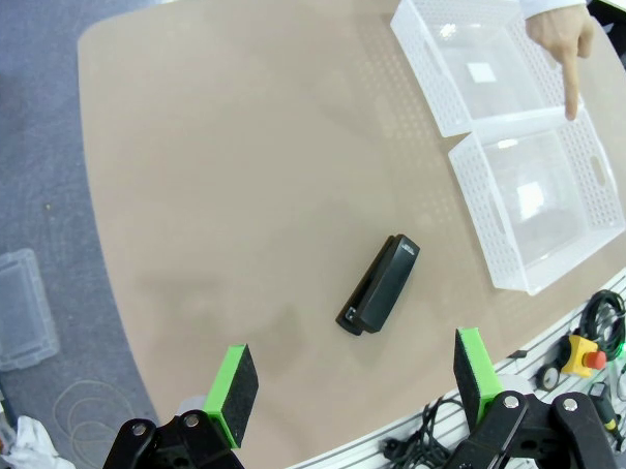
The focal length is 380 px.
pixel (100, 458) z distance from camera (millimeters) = 1011
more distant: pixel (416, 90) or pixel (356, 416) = pixel (416, 90)
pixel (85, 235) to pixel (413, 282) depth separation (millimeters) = 696
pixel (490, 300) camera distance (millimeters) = 458
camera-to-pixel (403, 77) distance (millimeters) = 479
